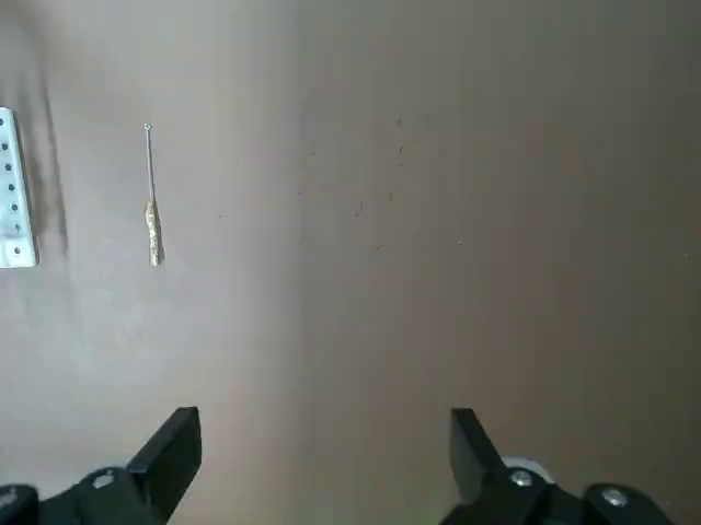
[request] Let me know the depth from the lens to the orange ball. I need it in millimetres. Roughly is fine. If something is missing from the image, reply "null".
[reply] null
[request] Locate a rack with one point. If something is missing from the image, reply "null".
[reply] (12, 186)
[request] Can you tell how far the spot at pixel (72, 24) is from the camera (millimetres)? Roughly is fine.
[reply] ~558 mm
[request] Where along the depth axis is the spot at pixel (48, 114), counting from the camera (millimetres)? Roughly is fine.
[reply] ~578 mm
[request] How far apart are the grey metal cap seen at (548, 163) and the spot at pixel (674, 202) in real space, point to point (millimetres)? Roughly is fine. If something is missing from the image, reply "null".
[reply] null
